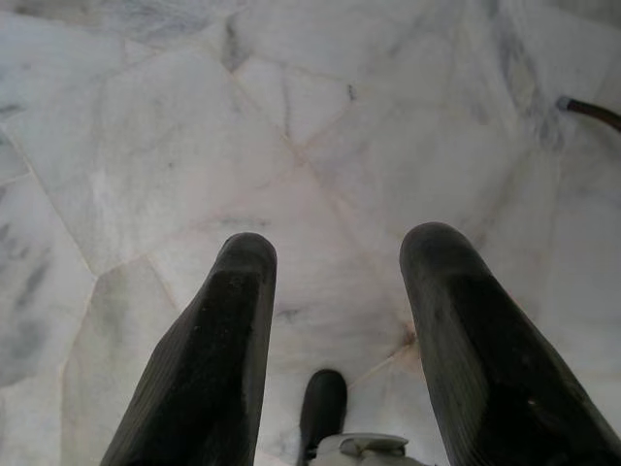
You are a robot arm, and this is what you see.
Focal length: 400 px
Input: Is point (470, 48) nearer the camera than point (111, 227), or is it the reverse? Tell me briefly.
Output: Point (111, 227).
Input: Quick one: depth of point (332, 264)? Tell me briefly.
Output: Looks like 69.4 cm.
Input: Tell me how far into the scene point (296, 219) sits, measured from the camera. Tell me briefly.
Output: 70.5 cm or so.
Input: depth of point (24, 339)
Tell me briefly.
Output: Somewhere near 63.7 cm.
